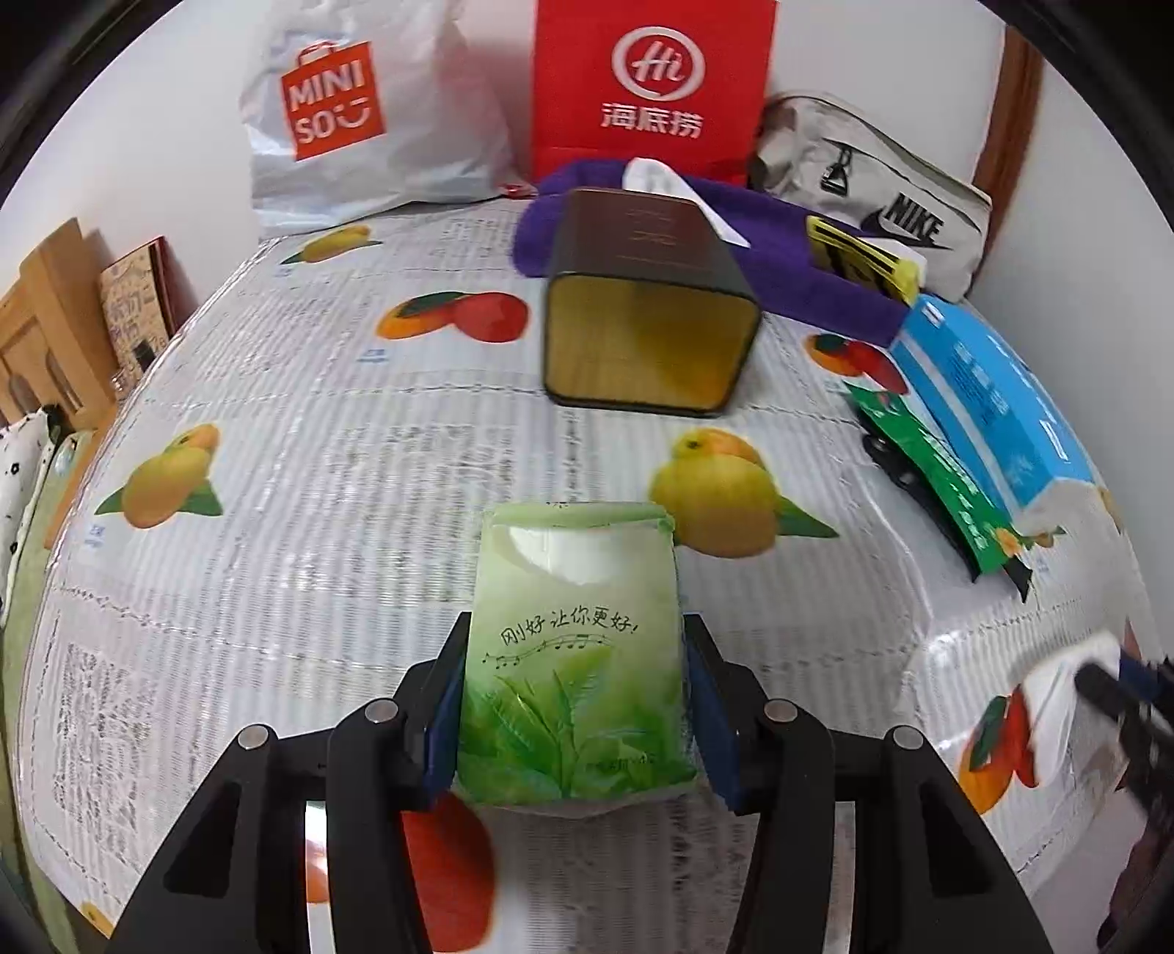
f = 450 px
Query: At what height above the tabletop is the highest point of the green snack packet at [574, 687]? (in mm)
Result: 32 millimeters.
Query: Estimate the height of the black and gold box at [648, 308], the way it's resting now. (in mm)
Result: 63 millimeters.
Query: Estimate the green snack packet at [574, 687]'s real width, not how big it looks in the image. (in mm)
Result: 49 millimeters.
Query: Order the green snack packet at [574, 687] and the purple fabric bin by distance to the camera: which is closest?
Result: The green snack packet.
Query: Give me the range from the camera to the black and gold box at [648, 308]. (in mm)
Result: 146 millimeters.
